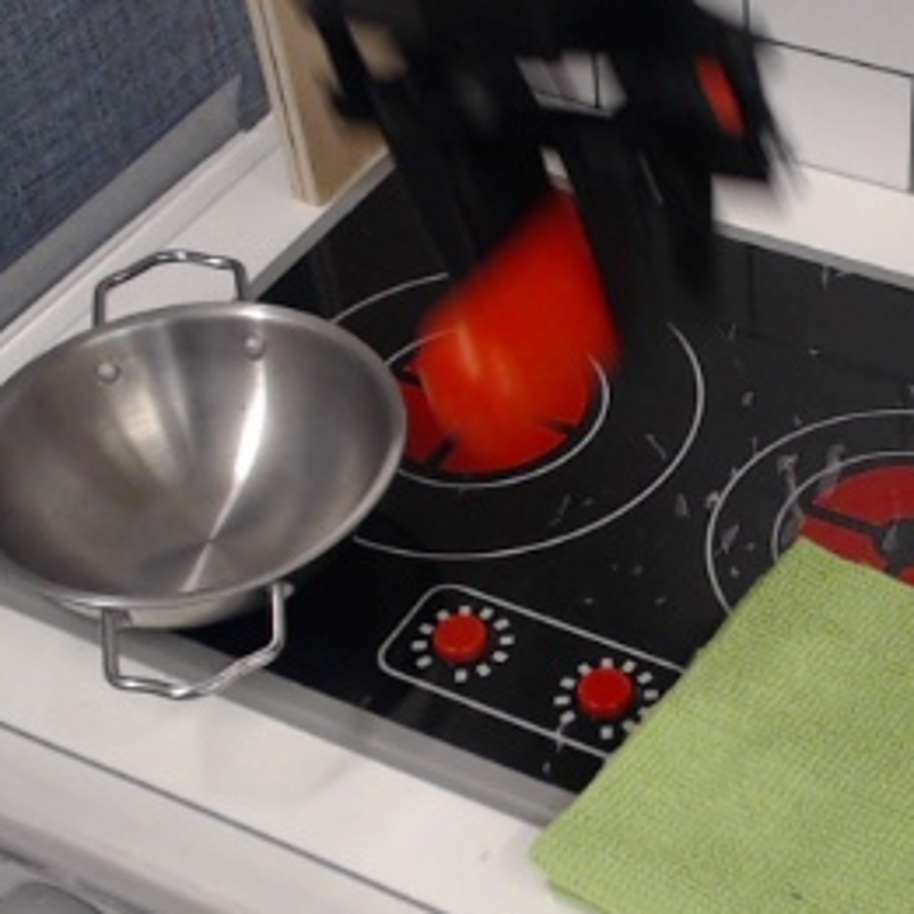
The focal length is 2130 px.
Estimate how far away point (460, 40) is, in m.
0.386
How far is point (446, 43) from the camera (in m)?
0.389
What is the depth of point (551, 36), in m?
0.379
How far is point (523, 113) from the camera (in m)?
0.402
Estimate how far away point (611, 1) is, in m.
0.387
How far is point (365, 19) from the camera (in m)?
0.399
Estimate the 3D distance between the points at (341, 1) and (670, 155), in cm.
7.2
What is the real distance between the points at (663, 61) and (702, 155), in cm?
2.1
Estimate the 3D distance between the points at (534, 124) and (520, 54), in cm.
2.3
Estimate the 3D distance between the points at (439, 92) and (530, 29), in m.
0.039
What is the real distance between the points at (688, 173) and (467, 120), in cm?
4.9
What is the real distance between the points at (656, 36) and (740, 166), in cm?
2.7
